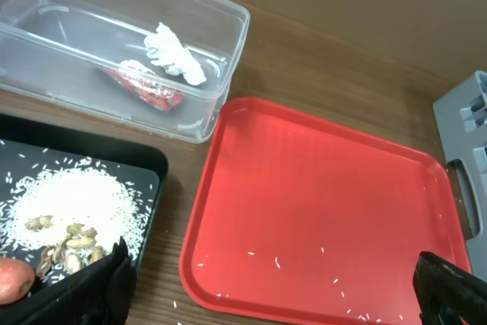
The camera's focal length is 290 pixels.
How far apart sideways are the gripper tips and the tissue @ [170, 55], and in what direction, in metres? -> To line the gripper up with the tissue @ [170, 55], it needs to move 0.149 metres to the left.
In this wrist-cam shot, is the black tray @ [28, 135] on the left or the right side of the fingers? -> For alignment with the black tray @ [28, 135], the direction of travel is left.
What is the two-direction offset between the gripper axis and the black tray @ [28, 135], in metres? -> In gripper coordinates, pointing the fingers straight at the black tray @ [28, 135] calls for a shift of 0.272 metres to the left and 0.042 metres down.
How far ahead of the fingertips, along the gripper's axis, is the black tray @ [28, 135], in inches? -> The along-axis distance from the fingertips to the black tray @ [28, 135] works out to 9.0 inches.
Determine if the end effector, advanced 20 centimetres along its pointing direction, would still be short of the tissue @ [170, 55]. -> yep
